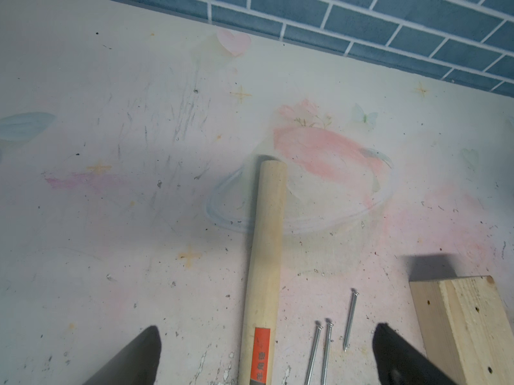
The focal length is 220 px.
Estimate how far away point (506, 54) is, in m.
0.411
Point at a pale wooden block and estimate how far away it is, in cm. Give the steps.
Pixel: (469, 340)
Opposite edges: (424, 344), (508, 323)
Span in pixels = √((508 − 424)² + (344 − 323)²) = 87 px
Actual span ≈ 9.2 cm
Depth = focal length × actual span ÷ span in pixels = 220 × 9.2 ÷ 87 = 23.3 cm
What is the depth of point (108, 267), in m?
0.207
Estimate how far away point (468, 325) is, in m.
0.225
